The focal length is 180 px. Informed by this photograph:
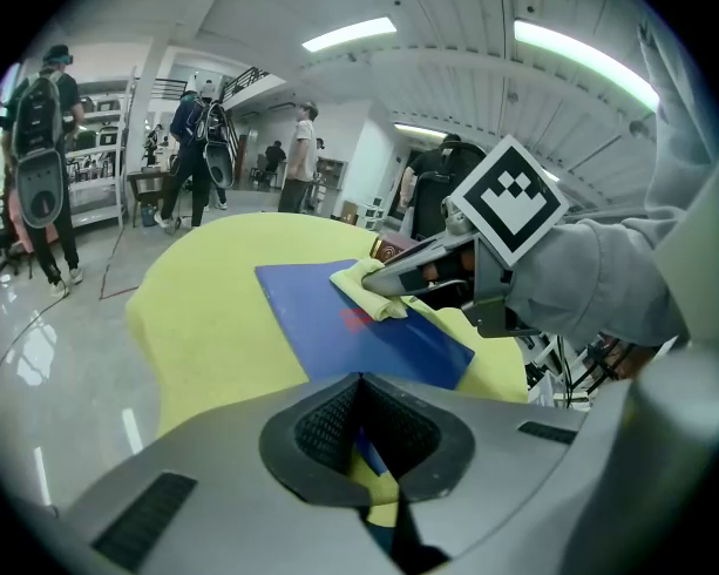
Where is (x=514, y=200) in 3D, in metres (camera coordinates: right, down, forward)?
(0.107, -0.060, 0.092)

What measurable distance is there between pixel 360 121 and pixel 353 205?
194.5 cm

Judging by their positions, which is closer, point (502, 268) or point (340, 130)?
point (502, 268)

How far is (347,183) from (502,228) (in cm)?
436.3

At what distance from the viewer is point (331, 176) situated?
3674 millimetres

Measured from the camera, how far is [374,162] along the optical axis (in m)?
3.906

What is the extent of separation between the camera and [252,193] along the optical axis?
3.059 metres

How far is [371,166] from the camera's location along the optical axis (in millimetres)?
3902

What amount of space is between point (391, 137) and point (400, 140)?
16.69 inches

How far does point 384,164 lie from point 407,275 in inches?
205.94

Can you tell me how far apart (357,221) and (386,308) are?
4.219 metres

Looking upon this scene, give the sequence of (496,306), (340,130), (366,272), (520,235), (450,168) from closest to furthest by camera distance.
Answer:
(520,235), (496,306), (366,272), (450,168), (340,130)

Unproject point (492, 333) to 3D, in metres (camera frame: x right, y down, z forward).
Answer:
(0.128, 0.045, 0.146)

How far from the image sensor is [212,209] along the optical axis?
7.904ft

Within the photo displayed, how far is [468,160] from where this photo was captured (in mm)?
623

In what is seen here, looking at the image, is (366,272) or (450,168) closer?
(366,272)

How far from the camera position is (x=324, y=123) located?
3.321 meters

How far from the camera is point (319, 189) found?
3.575 metres

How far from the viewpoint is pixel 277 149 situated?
3.529 metres

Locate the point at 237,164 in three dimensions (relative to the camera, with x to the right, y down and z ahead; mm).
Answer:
(-3490, -3522, 3863)

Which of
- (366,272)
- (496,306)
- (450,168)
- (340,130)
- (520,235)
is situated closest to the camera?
(520,235)

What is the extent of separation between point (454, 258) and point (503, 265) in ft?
0.131

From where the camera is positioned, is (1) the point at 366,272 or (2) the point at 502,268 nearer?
(2) the point at 502,268
